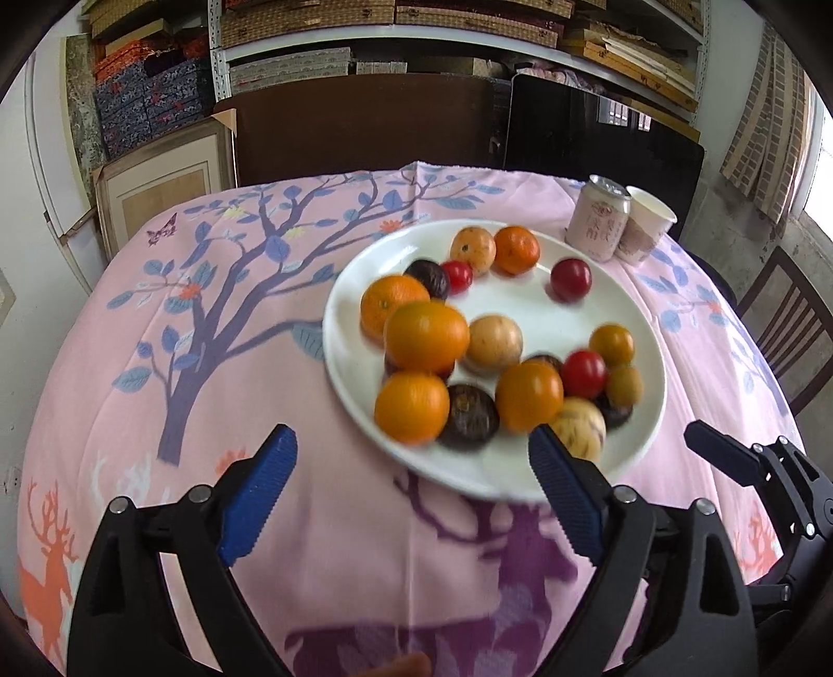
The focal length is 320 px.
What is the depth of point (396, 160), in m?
0.912
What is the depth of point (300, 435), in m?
0.183
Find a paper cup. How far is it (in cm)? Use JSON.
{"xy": [644, 223], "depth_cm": 27.9}
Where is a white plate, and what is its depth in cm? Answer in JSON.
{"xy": [651, 417], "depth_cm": 16.4}
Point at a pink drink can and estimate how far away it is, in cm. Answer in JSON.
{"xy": [597, 225], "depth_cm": 29.4}
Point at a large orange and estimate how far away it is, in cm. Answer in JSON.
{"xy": [426, 336], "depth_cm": 14.7}
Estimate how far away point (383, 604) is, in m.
0.124
